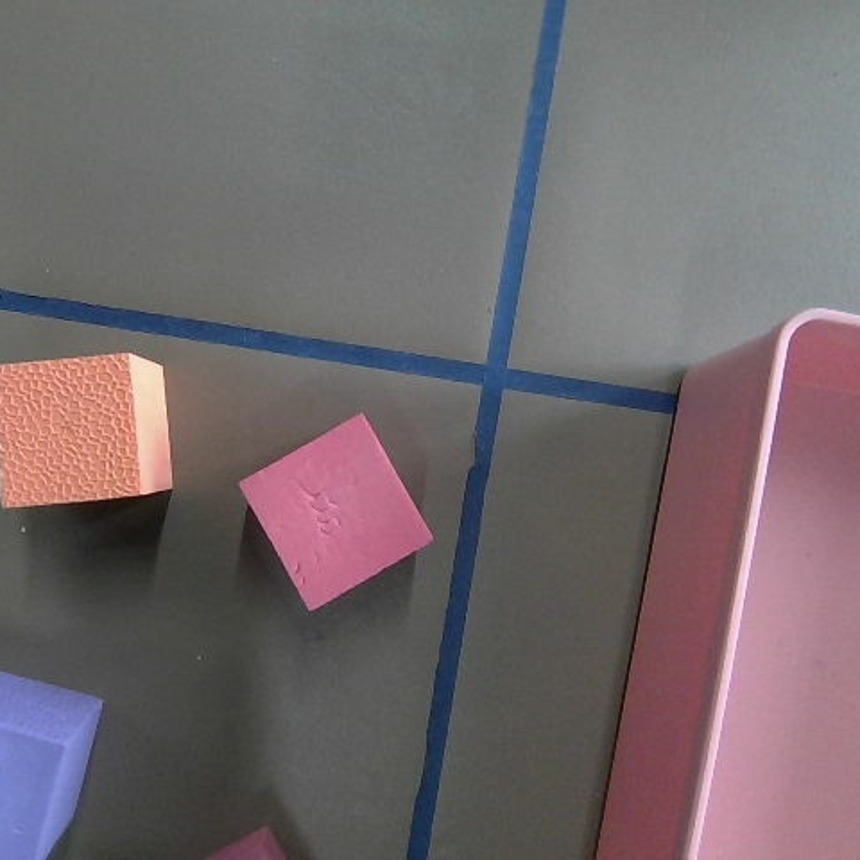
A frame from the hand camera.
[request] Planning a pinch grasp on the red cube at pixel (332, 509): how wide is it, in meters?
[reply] 0.059 metres
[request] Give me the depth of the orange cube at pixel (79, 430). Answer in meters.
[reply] 0.343 metres
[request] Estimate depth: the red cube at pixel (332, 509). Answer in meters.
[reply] 0.340 metres
